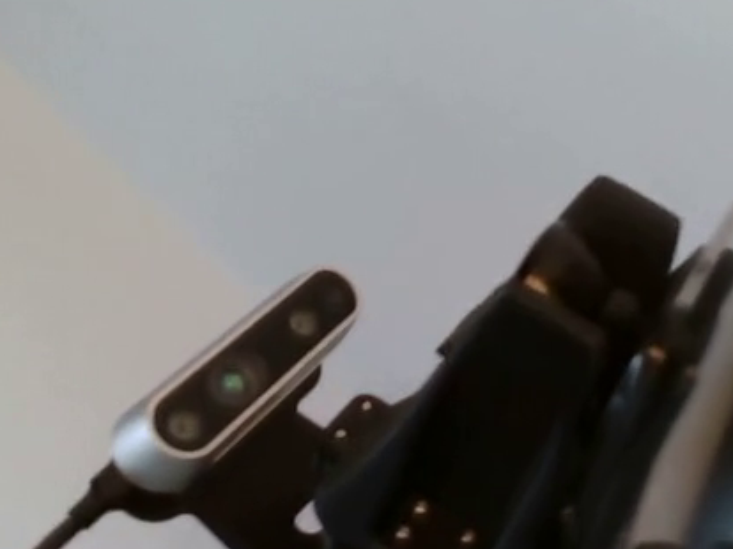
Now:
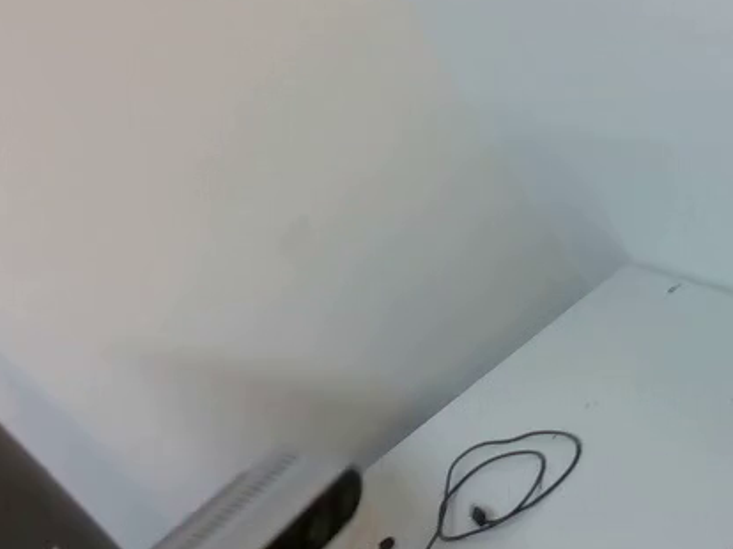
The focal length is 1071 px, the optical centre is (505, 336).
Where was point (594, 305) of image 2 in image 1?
hidden
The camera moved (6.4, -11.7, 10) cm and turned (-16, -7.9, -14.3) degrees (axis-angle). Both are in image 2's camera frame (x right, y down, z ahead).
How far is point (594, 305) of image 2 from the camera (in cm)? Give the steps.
Same point in image 1: hidden, so can't triangulate
Depth by eye ≈ 123.9 cm
